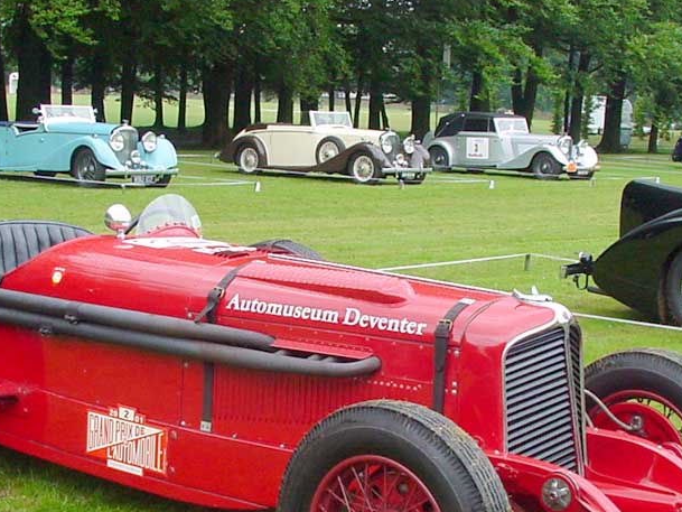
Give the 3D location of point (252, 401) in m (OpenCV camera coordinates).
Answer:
(-0.33, 0.55, 4.79)

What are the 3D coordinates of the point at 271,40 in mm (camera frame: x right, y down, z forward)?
(-1812, -5589, 33521)

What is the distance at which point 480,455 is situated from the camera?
152 inches

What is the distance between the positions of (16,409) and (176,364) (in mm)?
990

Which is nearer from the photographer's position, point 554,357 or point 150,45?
point 554,357

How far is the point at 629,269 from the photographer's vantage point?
33.8ft

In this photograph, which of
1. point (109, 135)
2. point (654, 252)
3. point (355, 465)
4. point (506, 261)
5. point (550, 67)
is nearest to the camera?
point (355, 465)

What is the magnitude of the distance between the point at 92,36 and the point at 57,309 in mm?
28437

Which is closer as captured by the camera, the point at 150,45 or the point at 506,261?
the point at 506,261

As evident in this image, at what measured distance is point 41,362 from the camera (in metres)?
5.44

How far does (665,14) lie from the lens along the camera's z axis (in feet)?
147

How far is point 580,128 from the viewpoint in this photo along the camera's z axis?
163 feet

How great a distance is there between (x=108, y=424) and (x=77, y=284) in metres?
0.63

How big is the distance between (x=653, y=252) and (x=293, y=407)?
6.08m

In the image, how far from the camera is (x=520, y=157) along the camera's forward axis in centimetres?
3216

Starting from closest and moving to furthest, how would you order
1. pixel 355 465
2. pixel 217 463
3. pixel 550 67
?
pixel 355 465
pixel 217 463
pixel 550 67

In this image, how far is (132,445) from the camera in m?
5.12

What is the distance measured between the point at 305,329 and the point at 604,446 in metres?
1.19

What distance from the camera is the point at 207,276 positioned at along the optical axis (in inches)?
201

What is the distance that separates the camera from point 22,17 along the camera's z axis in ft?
99.2

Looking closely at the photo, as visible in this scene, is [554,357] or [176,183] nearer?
[554,357]

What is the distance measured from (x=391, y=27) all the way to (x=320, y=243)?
2559 cm

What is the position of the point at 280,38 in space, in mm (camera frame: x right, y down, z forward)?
(-1581, -5652, 33567)
